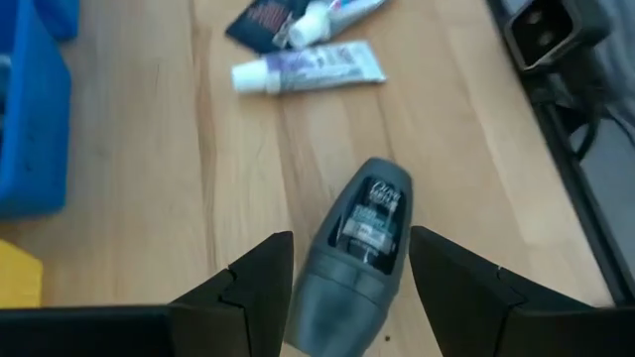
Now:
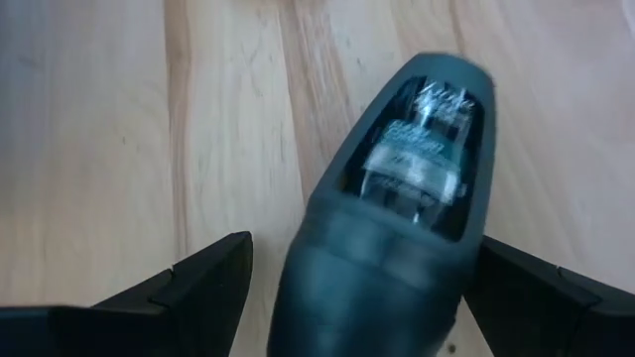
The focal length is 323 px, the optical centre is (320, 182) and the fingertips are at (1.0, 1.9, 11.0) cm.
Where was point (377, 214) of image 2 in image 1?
[349, 259]
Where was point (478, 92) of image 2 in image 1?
[403, 187]
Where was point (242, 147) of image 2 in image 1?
[252, 213]
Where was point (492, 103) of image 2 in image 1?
[411, 193]
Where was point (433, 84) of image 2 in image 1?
[379, 182]
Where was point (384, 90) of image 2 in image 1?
[350, 183]
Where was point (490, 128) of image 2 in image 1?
[411, 209]
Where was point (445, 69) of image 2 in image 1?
[385, 171]
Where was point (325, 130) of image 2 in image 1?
[307, 202]
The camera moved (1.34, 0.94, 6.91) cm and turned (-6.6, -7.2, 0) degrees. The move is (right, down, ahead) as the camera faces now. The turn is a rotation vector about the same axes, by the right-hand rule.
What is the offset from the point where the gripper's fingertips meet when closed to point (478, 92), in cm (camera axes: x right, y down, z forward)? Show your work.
Same point in image 1: (403, 187)
Lens distortion: small
With the camera's turn undone = (403, 187) rotated by (6.6, 7.2, 0) degrees = (449, 149)
Parallax in y = 149 − 92 = 57 px
Pixels from centre = 149 − 182 = -33 px
Depth = (focal length × move down − pixels from centre × move ahead) / parallax = (323 × 0.94 − (-33) × 6.91) / 57 = (303.62 − (-228.03)) / 57 = 531.65 / 57 = 9.3 cm
Right of the camera = (x − centre x) × depth / focal length = (478 − 320) × 9.3 / 323 = 4.5 cm
Down from the camera = (y − centre y) × depth / focal length = (92 − 182) × 9.3 / 323 = -2.6 cm
Offset = (right, down, depth) − fingertips = (4.5, -2.6, 9.3) − (1.0, 1.9, 11.0) = (3.5, -4.5, -1.7) cm
Between the fingers? no
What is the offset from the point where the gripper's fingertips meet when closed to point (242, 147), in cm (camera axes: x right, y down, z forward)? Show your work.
Same point in image 1: (252, 213)
Lens distortion: small
With the camera's turn undone = (252, 213) rotated by (6.6, 7.2, 0) degrees = (294, 175)
Parallax in x = 294 − 242 = 52 px
Pixels from centre = 294 − 320 = -26 px
Depth = (focal length × move right − pixels from centre × move ahead) / parallax = (323 × 1.34 − (-26) × 6.91) / 52 = (432.82 − (-179.66)) / 52 = 612.48 / 52 = 11.8 cm
Right of the camera = (x − centre x) × depth / focal length = (242 − 320) × 11.8 / 323 = -2.8 cm
Down from the camera = (y − centre y) × depth / focal length = (147 − 182) × 11.8 / 323 = -1.3 cm
Offset = (right, down, depth) − fingertips = (-2.8, -1.3, 11.8) − (1.0, 1.9, 11.0) = (-3.8, -3.2, 0.8) cm
Between the fingers? no
